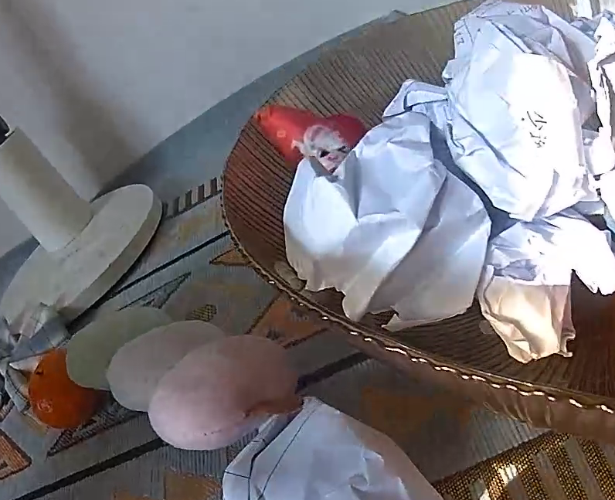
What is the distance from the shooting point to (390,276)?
10.8 cm

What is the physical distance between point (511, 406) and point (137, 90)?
38.7 cm

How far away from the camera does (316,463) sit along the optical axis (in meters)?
0.106

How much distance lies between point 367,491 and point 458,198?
0.072 metres

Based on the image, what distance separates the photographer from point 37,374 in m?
0.193

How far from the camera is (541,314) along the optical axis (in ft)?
0.371

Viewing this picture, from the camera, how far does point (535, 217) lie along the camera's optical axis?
0.118 metres

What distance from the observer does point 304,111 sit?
0.627 feet

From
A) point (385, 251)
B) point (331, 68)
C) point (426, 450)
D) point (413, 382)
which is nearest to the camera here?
point (385, 251)

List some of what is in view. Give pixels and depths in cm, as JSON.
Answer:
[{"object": "brown ribbed bowl", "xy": [608, 380], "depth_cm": 11.7}]

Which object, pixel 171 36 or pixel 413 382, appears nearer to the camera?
pixel 413 382

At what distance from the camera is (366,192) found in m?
0.110

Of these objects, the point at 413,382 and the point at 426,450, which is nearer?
the point at 426,450

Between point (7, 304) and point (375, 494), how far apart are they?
334mm

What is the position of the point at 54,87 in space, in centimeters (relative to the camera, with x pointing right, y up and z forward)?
(-20.5, 15.3, 35.2)

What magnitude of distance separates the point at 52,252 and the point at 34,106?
135 millimetres

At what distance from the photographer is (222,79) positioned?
386mm

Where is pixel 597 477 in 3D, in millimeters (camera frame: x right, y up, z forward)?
(83, -56, 103)
